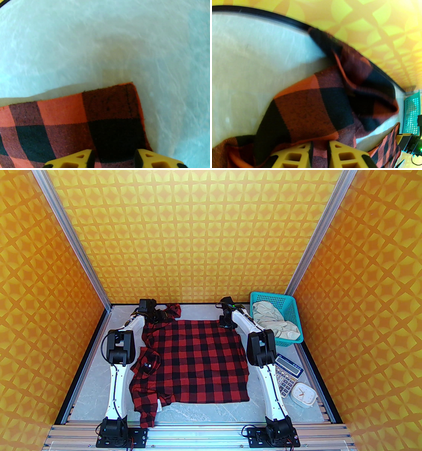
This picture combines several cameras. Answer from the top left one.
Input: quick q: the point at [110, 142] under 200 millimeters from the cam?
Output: Yes.
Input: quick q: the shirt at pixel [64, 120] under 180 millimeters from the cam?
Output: Yes.
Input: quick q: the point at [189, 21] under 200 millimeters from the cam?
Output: Yes.
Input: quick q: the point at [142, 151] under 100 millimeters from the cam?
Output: Yes.
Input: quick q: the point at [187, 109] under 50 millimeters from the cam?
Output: No.
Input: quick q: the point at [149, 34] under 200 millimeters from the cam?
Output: Yes.
